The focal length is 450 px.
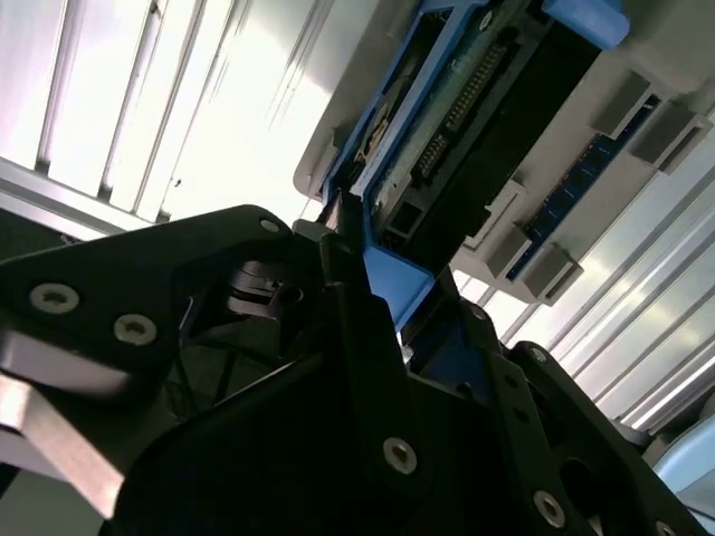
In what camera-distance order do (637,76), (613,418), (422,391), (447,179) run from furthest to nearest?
(613,418)
(637,76)
(447,179)
(422,391)

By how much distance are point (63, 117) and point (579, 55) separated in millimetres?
293

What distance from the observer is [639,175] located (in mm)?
295

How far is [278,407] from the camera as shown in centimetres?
7.1

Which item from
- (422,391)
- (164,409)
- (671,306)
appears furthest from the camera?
(671,306)

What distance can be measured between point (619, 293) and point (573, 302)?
0.036 meters

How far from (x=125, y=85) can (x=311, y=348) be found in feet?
0.821

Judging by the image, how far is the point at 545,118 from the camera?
105mm

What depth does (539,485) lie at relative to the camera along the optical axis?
7.0 centimetres

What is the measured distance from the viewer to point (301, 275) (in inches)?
4.34

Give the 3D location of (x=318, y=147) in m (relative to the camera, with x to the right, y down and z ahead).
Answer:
(-0.023, -0.075, 0.282)

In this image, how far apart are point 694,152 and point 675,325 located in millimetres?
150

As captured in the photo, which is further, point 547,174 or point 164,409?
point 547,174

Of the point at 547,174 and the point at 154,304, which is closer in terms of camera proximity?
the point at 154,304

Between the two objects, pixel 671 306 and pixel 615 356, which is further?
pixel 615 356

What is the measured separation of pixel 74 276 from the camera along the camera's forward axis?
0.069 meters

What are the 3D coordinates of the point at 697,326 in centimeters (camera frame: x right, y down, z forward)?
(28.6, 5.1, 36.6)

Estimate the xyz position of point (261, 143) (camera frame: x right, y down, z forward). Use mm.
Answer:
(-60, -79, 284)

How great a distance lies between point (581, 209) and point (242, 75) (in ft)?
0.784

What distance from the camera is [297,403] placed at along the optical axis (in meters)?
0.073

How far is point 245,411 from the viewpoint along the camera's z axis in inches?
2.66

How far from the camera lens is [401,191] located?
0.122 meters

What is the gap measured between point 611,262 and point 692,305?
0.088 m
